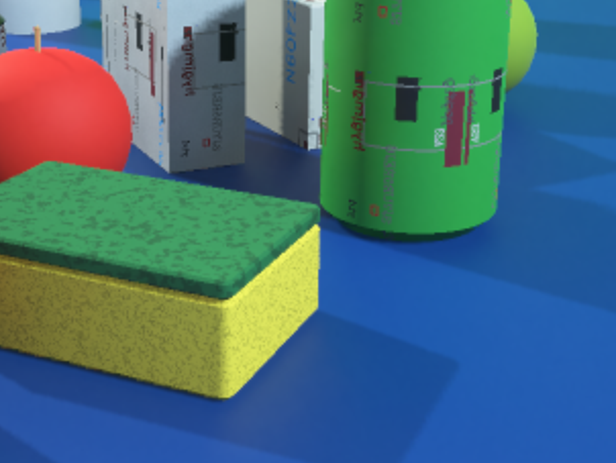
(1) What distance separates the point at (45, 449) from the camera? Give it in inches.
Solution: 12.7
(2) Does the camera see the jar at (415, 68) from a shorter distance than the sponge at (125, 274)?
Solution: No.
(3) How much further from the camera does the point at (98, 54) appear to be than the point at (149, 190)? Give it in inches.
Solution: 14.3
(4) Let me know the depth of the point at (298, 300). Give it in inches.
Solution: 15.2
